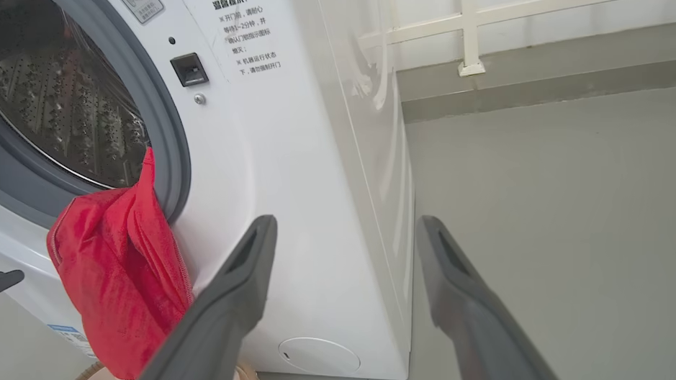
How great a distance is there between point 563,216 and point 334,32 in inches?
22.46

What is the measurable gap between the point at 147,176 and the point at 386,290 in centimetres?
25.9

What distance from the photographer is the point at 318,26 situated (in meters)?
0.221

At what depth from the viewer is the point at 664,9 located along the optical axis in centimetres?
84.5

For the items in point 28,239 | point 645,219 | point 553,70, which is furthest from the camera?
point 553,70

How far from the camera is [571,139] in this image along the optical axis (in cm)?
76.3

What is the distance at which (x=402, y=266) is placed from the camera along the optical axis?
18.48 inches

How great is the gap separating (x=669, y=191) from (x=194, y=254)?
2.514ft

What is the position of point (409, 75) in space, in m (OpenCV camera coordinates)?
(0.213, -0.341, 1.025)

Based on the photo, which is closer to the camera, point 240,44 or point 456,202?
point 240,44

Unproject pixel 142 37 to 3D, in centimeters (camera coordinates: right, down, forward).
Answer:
(-13.6, -10.7, 23.7)

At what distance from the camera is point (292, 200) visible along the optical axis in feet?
0.922

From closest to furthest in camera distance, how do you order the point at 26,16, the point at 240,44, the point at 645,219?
the point at 240,44
the point at 26,16
the point at 645,219

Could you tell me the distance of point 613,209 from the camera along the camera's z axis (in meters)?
0.602

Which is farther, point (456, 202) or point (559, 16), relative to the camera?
point (559, 16)

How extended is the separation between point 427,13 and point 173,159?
0.825 metres

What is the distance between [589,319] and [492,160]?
39.1cm

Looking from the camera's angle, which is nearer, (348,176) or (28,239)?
(348,176)

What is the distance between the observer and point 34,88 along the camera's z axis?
0.508m

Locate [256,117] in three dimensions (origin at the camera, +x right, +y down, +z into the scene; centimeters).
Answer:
(-5.5, -5.0, 23.9)

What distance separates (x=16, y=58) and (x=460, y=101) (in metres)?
0.904

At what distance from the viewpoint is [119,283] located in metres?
0.353

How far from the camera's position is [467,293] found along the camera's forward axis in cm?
7.2
